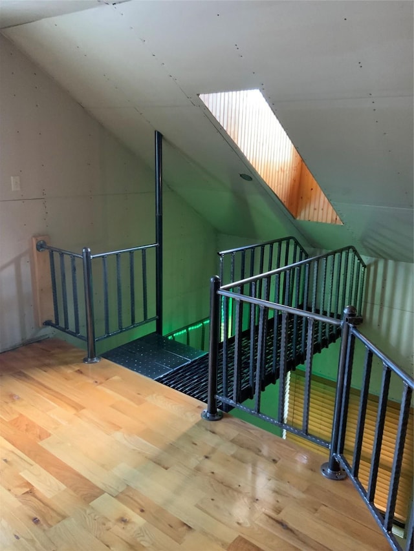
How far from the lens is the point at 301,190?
400 centimetres

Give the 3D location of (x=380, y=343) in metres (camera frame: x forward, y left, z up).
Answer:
(4.27, -1.69, -0.66)

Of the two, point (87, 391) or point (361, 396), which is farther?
point (87, 391)

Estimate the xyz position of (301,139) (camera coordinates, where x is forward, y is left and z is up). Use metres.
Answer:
(2.76, -0.59, 0.86)

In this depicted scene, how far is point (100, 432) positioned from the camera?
8.00 ft

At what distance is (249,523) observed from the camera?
6.00 feet

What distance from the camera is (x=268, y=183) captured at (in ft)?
11.6

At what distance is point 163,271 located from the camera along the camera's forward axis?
4.68m

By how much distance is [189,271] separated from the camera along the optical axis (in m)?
5.00

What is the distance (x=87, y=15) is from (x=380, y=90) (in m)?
1.62

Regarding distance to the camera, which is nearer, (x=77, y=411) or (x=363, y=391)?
(x=363, y=391)

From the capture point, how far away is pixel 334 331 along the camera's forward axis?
157 inches

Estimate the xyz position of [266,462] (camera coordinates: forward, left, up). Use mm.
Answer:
(2193, -297, -940)

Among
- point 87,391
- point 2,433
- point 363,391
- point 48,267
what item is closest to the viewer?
point 363,391

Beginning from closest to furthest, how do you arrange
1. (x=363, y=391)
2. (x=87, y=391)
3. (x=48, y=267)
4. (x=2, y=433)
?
(x=363, y=391), (x=2, y=433), (x=87, y=391), (x=48, y=267)

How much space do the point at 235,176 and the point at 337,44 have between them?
69.6 inches

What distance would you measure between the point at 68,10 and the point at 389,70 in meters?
1.72

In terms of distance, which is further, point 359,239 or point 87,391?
point 359,239

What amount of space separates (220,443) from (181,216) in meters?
2.82

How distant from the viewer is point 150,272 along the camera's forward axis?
4480 mm

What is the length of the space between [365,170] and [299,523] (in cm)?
207

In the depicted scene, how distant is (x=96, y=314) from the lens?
411cm

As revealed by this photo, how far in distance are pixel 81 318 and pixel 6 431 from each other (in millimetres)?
1598
